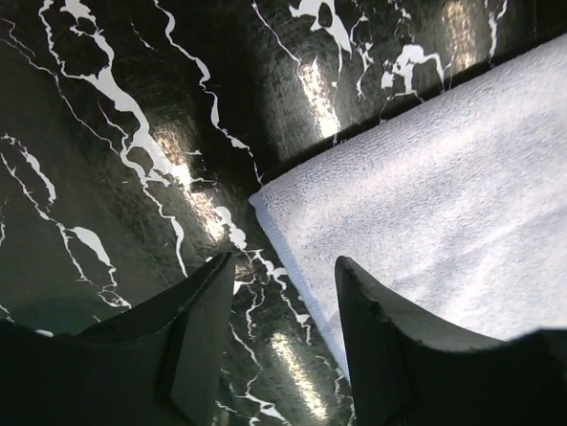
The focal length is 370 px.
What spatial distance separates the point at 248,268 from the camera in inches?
8.38

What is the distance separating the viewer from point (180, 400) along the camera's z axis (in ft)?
0.26

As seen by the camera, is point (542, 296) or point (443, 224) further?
point (542, 296)

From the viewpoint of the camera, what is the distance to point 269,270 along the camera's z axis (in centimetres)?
21.5

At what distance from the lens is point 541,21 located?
17.4 centimetres

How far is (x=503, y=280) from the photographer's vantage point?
0.763ft

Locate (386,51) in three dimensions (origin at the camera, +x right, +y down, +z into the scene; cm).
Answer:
(4.8, -7.5, 17.2)

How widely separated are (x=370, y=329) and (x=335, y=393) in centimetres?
21.0

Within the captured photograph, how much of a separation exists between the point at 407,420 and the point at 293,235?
13.6 centimetres

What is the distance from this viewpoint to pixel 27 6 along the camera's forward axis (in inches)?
5.82

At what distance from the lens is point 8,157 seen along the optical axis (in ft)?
0.56

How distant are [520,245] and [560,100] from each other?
0.08m

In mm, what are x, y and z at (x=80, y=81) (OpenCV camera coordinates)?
(-88, -57, 162)

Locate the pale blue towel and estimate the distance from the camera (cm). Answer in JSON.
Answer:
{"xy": [441, 192], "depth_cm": 19.7}

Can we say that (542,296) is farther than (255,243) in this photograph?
Yes

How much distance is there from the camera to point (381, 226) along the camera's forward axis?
20.1 centimetres

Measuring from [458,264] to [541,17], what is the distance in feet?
0.44
